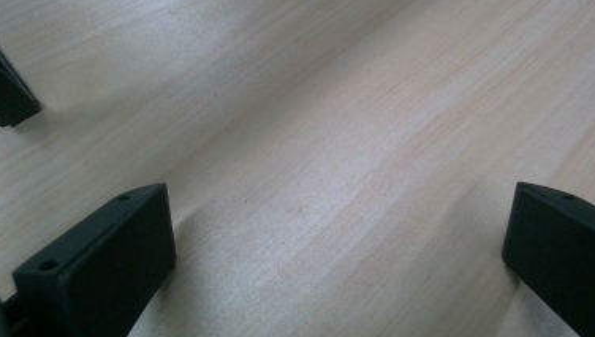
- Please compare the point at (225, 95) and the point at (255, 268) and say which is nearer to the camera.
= point at (255, 268)
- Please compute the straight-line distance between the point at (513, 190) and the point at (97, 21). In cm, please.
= 21.9
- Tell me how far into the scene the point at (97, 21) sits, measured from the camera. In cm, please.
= 18.3
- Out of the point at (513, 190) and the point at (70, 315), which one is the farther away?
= point at (513, 190)
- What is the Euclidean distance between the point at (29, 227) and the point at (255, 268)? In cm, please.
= 9.0
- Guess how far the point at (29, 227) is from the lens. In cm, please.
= 13.3
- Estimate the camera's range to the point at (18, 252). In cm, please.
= 12.9
